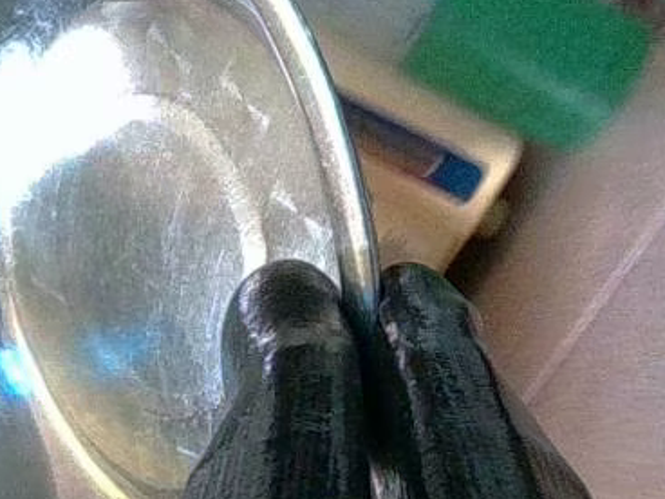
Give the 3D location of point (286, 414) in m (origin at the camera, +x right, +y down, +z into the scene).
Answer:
(-0.004, 0.015, 0.066)

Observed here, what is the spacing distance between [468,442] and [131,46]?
0.121m

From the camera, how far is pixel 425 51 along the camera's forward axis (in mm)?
286

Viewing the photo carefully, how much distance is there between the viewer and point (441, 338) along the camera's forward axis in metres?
0.078

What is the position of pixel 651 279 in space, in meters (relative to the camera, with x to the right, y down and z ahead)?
(0.089, 0.008, 0.204)

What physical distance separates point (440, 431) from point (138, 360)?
120mm

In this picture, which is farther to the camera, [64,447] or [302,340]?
[64,447]

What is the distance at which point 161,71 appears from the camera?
152 mm

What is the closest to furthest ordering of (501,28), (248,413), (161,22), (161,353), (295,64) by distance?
(248,413) → (295,64) → (161,22) → (161,353) → (501,28)

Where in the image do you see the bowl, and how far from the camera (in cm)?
(91, 246), 17.8 cm

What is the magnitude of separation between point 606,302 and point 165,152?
0.140 metres

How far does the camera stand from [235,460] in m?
0.064

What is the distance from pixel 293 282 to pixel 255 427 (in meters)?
0.027

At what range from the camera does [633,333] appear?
0.656 ft

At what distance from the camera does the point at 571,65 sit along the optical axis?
0.928ft

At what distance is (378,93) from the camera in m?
0.296

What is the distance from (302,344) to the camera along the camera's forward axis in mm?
76

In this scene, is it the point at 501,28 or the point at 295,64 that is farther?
the point at 501,28
